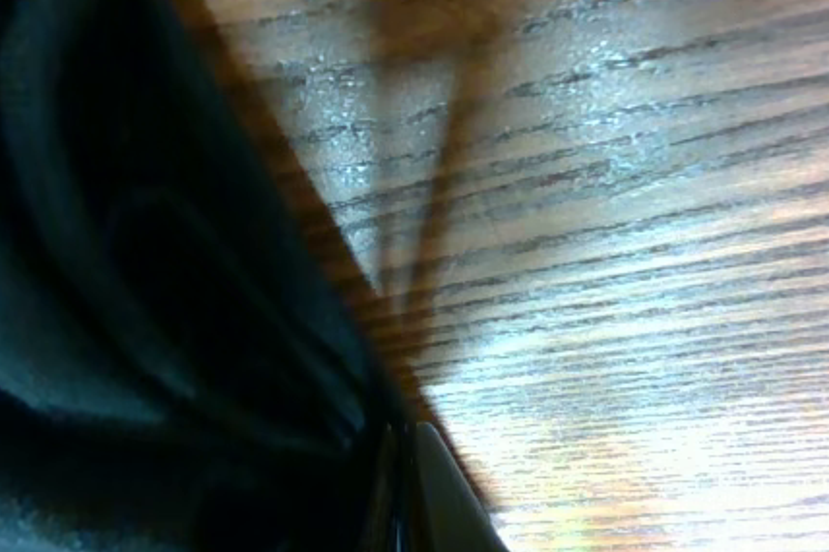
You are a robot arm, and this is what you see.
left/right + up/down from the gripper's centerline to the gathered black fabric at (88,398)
Left by 1.5 in, then up by 0.8 in.
